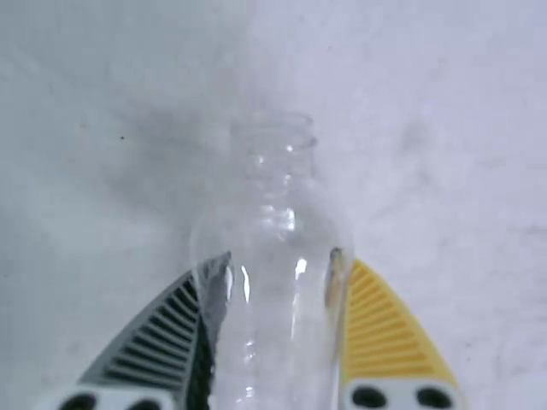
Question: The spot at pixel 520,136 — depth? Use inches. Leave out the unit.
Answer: 4.8

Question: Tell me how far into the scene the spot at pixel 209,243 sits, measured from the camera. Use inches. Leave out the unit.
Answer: 5.3

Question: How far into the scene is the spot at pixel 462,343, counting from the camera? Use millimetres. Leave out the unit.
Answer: 144

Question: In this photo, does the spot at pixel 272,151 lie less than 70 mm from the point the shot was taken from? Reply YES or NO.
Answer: NO.

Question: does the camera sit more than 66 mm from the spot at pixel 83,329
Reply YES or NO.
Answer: YES.

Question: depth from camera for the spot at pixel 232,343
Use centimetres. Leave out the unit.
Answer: 11.5

